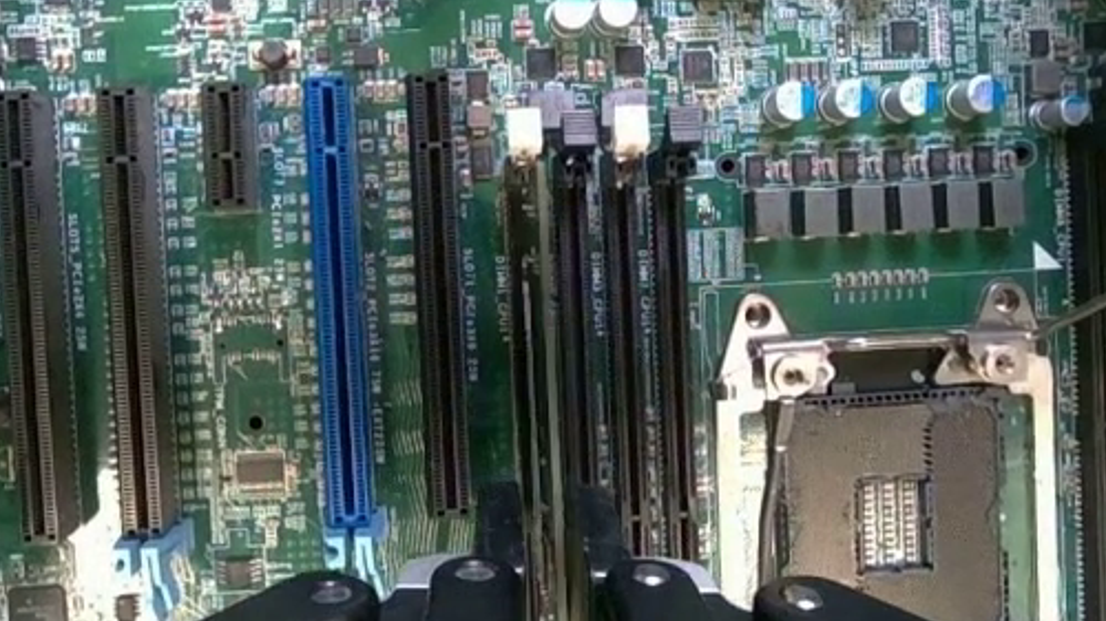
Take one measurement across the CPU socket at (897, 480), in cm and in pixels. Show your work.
Actual size ≈ 7.9 cm
Edges: (716, 487), (1059, 474)
Size in pixels = √((1059 - 716)² + (487 - 474)²) = 343 px
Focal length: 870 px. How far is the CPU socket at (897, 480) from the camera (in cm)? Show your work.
Distance = focal length · actual size / size in pixels = 870 · 7.9 / 343 = 20.0 cm
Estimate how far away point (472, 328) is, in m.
0.186
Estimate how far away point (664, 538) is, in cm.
18.5
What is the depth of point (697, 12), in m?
0.187
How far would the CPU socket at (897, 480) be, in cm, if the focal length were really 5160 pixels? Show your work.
Distance = focal length · actual size / size in pixels = 5160 · 7.9 / 343 = 118.8 cm
